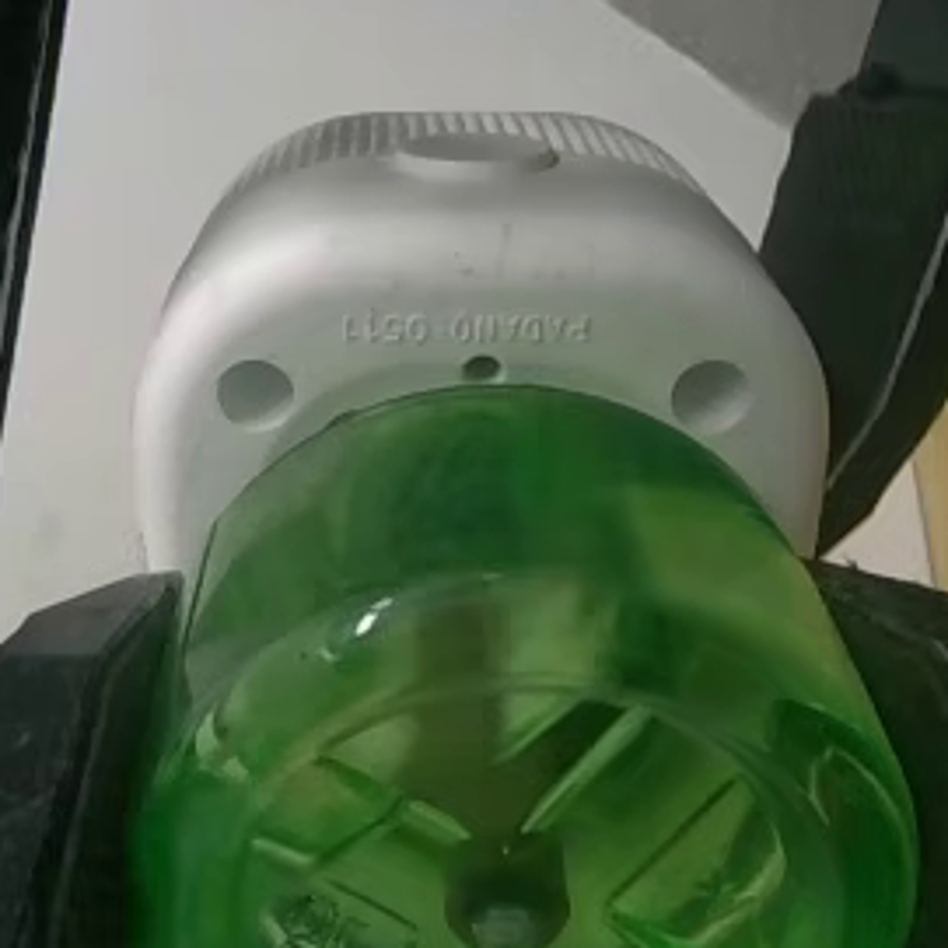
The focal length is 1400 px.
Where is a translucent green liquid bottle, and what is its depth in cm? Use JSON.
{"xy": [529, 827], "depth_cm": 7.3}
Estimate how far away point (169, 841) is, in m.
0.07
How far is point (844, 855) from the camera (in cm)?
7.1
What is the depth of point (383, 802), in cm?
7.2
